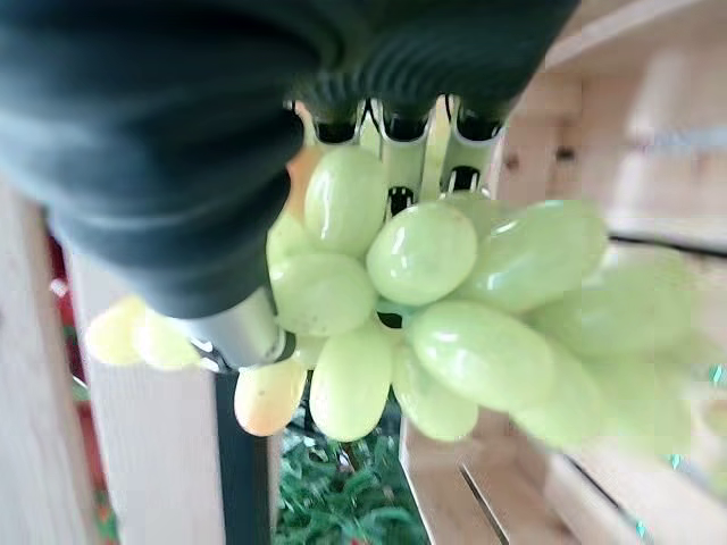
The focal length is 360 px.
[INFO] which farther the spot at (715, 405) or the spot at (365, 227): The spot at (715, 405)
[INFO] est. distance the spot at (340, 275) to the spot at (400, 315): 22 mm
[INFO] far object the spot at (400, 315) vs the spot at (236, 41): The spot at (400, 315)
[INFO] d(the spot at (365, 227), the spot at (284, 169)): 41 mm
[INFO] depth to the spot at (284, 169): 63 mm
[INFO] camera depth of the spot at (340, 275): 94 mm
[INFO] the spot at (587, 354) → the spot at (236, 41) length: 104 mm
